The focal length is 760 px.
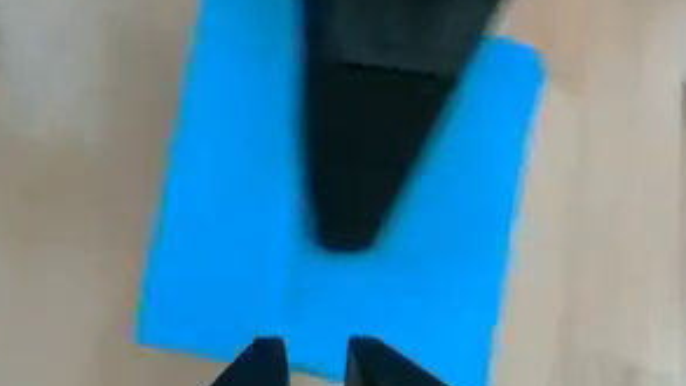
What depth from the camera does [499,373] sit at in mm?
240

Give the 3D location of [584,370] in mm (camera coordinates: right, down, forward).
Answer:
(76, 57, 252)

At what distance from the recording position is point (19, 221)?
0.20m

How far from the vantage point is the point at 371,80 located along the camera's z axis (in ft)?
0.46

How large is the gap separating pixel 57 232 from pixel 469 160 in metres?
0.12

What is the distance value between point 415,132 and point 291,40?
0.096ft

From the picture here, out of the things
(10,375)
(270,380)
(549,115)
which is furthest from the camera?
(549,115)

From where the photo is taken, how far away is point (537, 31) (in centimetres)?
31.0

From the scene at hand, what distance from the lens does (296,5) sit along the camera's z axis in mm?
147

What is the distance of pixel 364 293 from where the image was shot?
0.15m

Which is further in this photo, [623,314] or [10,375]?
[623,314]

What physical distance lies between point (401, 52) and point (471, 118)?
0.03m

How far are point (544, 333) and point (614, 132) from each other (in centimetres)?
9.2

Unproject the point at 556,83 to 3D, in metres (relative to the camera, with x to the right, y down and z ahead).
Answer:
(0.079, -0.041, 0.302)

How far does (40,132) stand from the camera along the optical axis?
21.5 cm

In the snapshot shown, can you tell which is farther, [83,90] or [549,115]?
[549,115]

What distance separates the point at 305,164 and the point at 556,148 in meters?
0.17

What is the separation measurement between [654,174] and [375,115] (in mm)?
193

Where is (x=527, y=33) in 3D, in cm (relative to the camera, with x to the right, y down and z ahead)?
(7.0, -6.1, 30.7)

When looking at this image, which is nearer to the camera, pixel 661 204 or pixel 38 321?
pixel 38 321

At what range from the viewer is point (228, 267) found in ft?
0.46

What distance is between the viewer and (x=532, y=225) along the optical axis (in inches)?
10.57

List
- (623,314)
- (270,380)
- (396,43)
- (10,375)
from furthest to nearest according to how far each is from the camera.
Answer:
(623,314) > (10,375) > (396,43) > (270,380)
